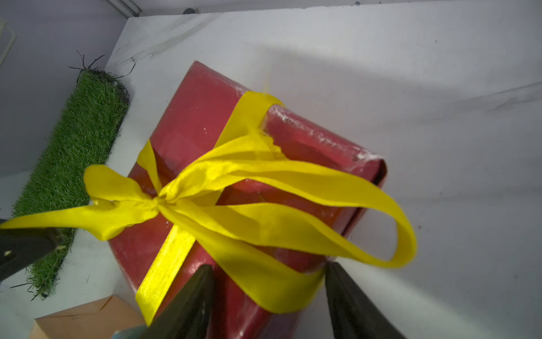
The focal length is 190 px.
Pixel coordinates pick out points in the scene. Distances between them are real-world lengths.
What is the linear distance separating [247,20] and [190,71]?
154 millimetres

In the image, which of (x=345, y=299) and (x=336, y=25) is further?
(x=336, y=25)

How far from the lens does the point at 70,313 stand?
0.19 m

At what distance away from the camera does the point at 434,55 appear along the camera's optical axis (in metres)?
0.14

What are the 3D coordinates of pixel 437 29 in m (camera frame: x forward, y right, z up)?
(0.140, 0.126, 0.093)

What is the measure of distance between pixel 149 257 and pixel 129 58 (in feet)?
1.33

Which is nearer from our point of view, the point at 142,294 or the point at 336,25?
the point at 142,294

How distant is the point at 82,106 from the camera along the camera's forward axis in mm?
347

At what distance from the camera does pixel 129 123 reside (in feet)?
1.02

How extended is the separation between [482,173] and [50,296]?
20.91 inches

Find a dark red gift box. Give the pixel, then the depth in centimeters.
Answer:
(193, 117), 11.9 centimeters

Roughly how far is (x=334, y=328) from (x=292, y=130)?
8.9 cm

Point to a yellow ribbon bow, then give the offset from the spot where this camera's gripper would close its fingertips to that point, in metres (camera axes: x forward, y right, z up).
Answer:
[158, 202], offset (0.005, -0.058, 0.032)

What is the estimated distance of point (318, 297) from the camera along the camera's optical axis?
135mm

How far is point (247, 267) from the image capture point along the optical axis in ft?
0.26

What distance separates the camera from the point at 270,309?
0.07m

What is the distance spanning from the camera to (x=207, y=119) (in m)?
0.11

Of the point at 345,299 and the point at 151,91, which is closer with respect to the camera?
the point at 345,299

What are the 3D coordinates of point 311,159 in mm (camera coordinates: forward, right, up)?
(80, 18, 2)
